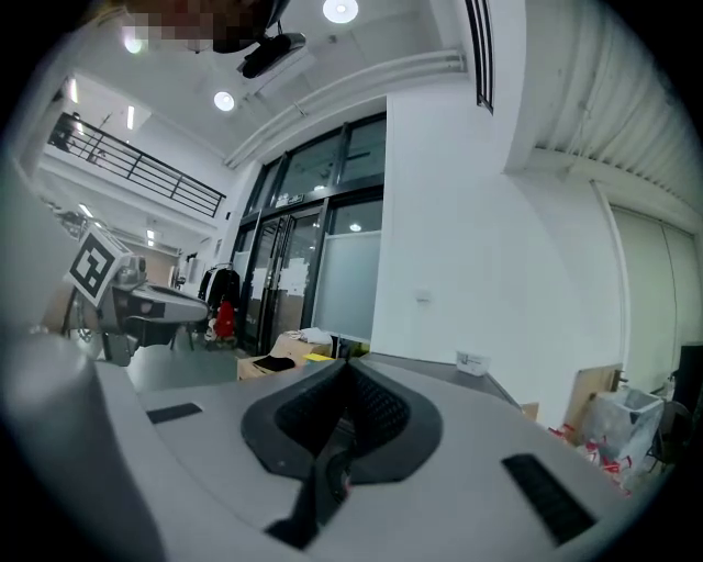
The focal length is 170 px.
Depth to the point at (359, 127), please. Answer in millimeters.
Around 2652 millimeters.
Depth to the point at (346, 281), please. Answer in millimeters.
Around 1936 millimeters.
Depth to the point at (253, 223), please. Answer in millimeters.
Around 3174 millimeters.
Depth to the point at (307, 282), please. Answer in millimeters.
Around 2172 millimeters.
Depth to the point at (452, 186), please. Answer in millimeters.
Around 1261 millimeters.
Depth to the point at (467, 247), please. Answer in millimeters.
Around 1137 millimeters.
